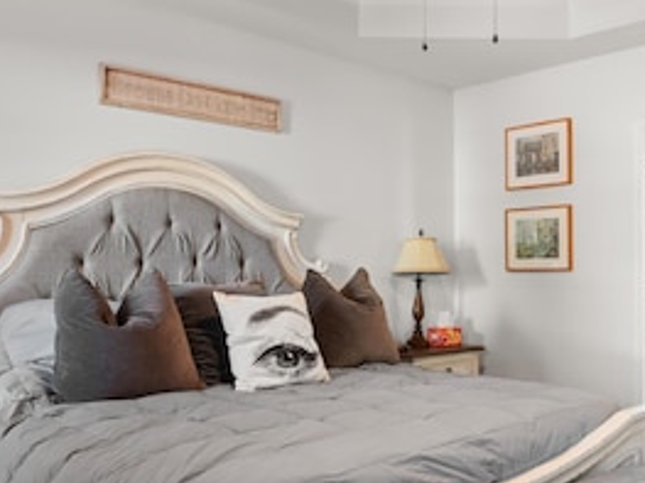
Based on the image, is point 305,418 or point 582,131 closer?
point 305,418

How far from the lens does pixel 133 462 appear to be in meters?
1.81

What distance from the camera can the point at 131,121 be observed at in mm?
3712

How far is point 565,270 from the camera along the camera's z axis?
4.27 m

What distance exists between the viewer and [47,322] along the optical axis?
292cm

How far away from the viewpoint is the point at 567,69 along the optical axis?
4307 millimetres

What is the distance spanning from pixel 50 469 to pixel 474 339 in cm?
338

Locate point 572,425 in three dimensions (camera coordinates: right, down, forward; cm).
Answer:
(81, 60, 219)

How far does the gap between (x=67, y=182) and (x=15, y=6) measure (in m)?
0.78

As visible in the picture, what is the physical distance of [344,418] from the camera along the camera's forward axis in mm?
2213

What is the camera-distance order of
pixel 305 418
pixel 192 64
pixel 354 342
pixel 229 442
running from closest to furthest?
pixel 229 442 < pixel 305 418 < pixel 354 342 < pixel 192 64

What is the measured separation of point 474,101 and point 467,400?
9.67 ft

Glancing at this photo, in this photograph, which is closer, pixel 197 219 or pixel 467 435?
pixel 467 435

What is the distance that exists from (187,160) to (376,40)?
4.19 feet

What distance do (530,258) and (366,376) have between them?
6.23 ft

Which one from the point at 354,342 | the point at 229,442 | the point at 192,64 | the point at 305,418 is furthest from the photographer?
the point at 192,64

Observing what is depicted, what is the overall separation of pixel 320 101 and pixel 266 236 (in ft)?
3.13

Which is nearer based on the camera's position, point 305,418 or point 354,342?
point 305,418

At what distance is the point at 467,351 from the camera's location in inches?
169

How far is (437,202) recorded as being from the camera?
16.1ft

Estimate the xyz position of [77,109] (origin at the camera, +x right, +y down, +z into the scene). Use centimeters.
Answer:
(-106, -59, 357)

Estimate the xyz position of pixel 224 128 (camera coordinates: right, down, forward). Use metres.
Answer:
(-0.48, -0.59, 4.01)

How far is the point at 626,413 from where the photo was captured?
2.38m
